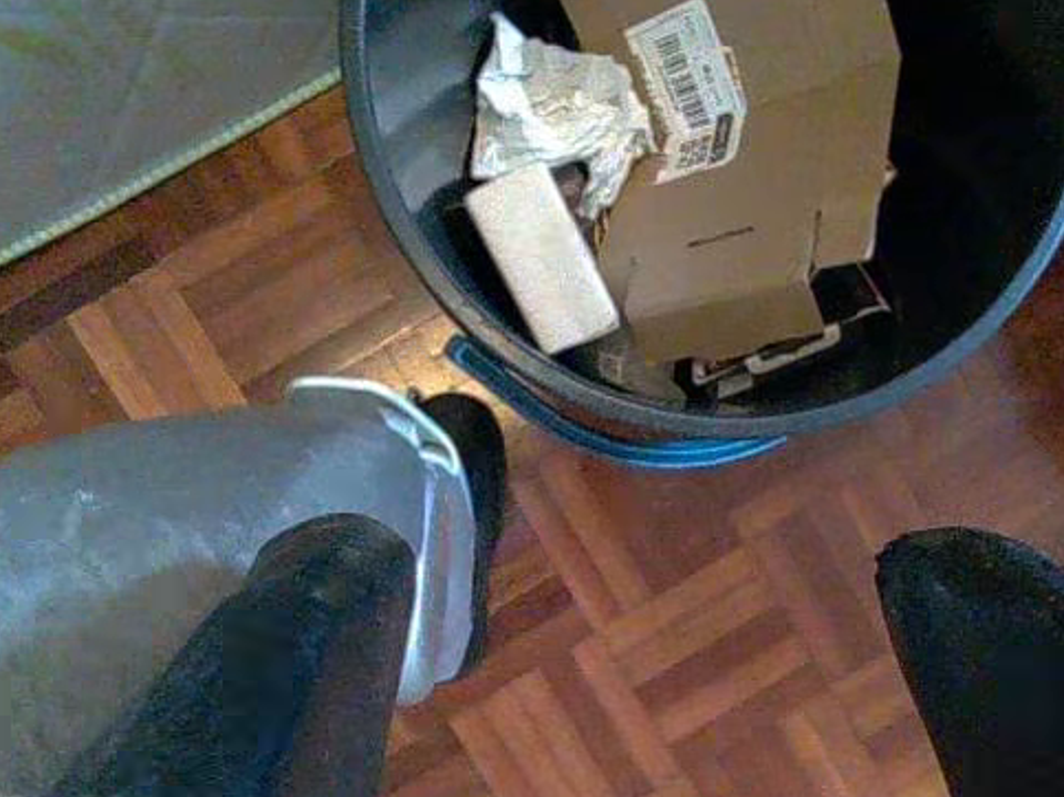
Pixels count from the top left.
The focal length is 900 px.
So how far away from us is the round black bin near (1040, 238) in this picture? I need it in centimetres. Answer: 33.8cm
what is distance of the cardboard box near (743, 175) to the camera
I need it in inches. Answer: 17.3in
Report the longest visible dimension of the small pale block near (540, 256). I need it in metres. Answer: 0.080m
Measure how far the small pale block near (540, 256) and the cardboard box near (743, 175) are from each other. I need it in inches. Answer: 4.4in
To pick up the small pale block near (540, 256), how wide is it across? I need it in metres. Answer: 0.041m
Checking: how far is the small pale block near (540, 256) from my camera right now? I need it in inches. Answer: 16.1in
